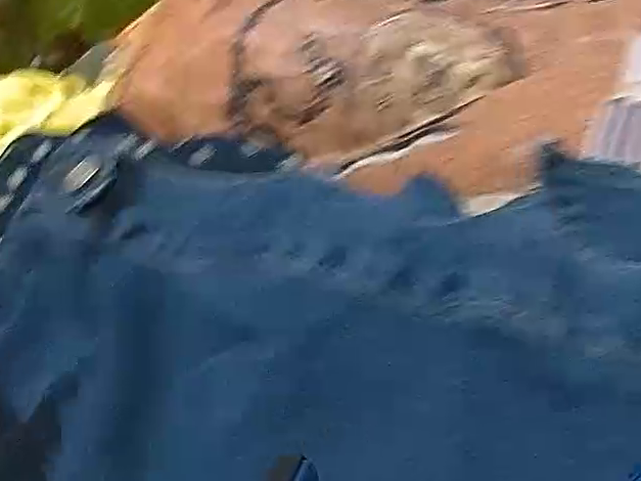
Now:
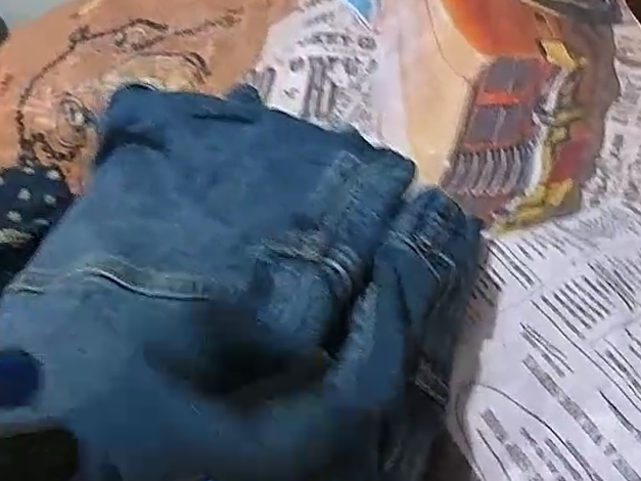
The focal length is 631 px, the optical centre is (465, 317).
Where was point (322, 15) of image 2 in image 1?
out of view
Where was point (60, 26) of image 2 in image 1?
out of view
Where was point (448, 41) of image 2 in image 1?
out of view
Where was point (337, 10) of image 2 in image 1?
out of view
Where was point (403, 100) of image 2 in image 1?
out of view
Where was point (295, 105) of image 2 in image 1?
out of view
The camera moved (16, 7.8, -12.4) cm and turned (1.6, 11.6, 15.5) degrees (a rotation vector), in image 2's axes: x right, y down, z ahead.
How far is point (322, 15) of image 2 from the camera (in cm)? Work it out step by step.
Same point in image 1: out of view, so can't triangulate
Depth by eye ≈ 49.2 cm
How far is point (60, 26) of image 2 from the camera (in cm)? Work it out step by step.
Same point in image 1: out of view, so can't triangulate
Depth by eye ≈ 56.3 cm
